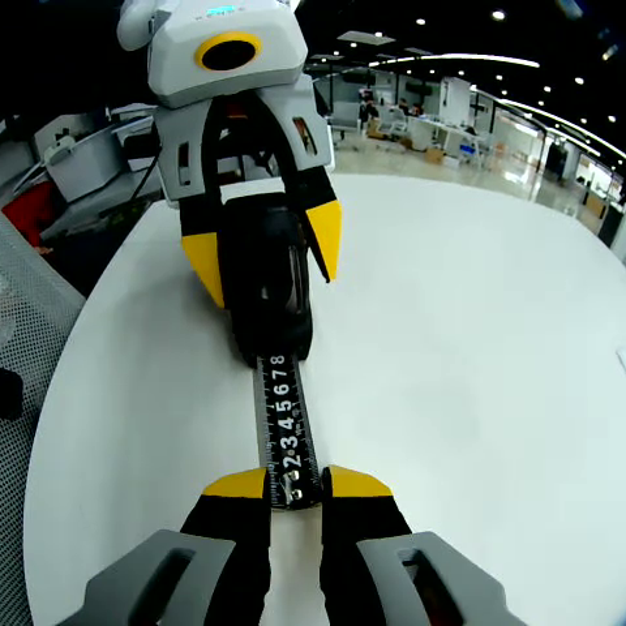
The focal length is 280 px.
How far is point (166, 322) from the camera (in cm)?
20.3
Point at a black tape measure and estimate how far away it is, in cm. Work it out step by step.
Position in the image: (282, 404)
Edges: (261, 436), (309, 428)
Span in pixels = sqrt((309 - 261)^2 + (436 - 428)^2) = 49 px
Actual span: about 2.4 cm
Distance from the camera = focal length * actual span / span in pixels = 280 * 2.4 / 49 = 13.7 cm
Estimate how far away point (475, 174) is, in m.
2.925
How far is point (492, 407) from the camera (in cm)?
14.3
